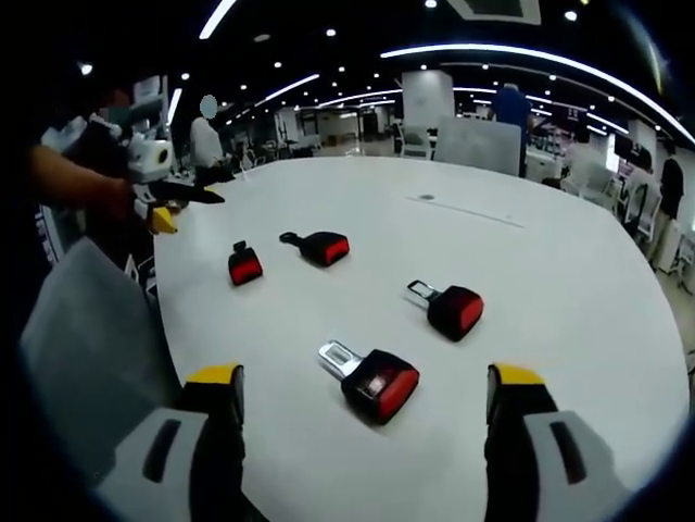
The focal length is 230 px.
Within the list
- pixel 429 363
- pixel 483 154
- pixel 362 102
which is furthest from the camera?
pixel 362 102

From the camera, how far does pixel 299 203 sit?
587 millimetres

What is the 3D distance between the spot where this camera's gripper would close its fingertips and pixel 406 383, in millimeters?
45

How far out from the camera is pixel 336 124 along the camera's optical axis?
18.086 feet

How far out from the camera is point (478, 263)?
294mm

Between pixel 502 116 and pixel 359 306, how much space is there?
257.6 centimetres

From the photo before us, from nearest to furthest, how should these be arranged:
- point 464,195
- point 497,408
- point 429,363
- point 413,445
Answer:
point 497,408, point 413,445, point 429,363, point 464,195

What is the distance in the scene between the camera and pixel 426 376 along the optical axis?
171 millimetres

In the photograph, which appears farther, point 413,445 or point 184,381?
point 184,381

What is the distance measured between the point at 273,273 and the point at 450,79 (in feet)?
19.336

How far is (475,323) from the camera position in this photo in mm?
201

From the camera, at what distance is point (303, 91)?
4.984 metres

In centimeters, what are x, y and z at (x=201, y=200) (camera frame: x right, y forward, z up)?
(-24.9, 29.9, 10.8)

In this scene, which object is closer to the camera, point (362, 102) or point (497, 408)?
point (497, 408)

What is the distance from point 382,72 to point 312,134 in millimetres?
2622

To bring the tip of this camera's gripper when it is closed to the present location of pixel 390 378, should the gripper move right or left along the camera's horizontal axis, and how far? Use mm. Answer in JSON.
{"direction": "right", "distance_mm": 20}

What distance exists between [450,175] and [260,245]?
697mm

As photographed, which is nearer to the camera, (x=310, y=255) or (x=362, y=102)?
(x=310, y=255)

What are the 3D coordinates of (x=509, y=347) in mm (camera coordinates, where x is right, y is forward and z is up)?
(150, 177, -78)

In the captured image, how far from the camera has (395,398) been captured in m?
0.140

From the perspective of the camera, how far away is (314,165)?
1.133m

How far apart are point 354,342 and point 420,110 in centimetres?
563.8

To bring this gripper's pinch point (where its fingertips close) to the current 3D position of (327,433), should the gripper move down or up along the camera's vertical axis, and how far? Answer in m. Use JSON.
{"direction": "down", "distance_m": 0.062}

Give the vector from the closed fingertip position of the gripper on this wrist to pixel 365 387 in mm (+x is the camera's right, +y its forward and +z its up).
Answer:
(3, 19, -22)

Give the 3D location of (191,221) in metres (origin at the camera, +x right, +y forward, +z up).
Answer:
(-0.570, 0.638, 0.160)

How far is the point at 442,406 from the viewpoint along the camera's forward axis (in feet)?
0.481

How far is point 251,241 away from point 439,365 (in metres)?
0.397
